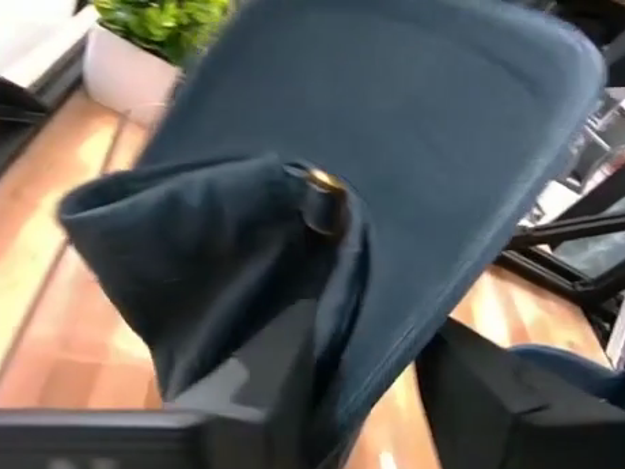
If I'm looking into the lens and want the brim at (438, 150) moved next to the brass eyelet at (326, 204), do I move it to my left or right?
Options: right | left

right

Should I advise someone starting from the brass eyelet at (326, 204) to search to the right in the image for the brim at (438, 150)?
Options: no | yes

yes

